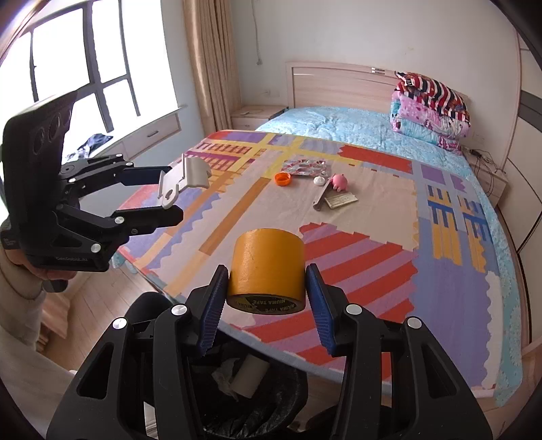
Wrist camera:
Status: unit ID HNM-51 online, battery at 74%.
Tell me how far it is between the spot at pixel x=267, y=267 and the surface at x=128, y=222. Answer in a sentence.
Going straight from the spot at pixel x=267, y=267 to the surface at x=128, y=222 covers 98 millimetres.
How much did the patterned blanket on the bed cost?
Can't tell from the photo.
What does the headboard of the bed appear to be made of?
The headboard appears to be made of light-coloured wood.
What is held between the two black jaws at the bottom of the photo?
The jaws are holding a rounded, orange-amber cylindrical object.
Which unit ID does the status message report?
The status message reports unit ID HNM-51.
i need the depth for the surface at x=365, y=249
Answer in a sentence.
The surface at x=365, y=249 sits 266 millimetres from the camera.
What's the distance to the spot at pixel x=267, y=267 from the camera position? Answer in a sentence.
The distance between the lens and the spot at pixel x=267, y=267 is 105 millimetres.
